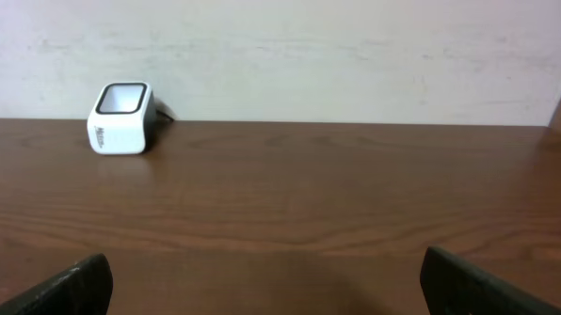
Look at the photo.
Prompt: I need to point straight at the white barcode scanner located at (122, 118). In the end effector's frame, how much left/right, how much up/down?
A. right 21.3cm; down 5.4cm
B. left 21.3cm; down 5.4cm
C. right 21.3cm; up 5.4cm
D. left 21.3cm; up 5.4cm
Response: B

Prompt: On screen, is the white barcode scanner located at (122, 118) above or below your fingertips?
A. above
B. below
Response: A

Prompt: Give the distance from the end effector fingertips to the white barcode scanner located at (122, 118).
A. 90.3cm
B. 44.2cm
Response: B

